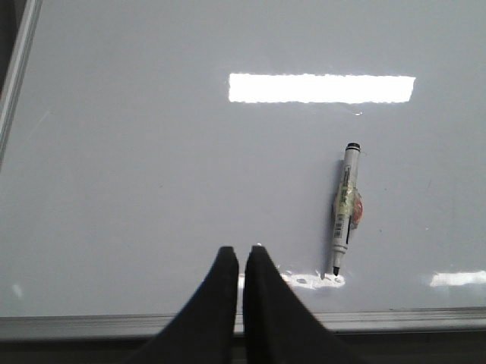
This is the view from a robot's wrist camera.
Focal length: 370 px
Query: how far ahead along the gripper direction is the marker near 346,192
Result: Estimated 24.1 cm.
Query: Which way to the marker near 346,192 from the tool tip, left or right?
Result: Hmm, right.
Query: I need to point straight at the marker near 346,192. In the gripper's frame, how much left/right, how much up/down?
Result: Move the gripper 10.6 cm right and 8.3 cm down.
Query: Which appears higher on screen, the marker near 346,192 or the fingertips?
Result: The marker near 346,192 is higher in the image.
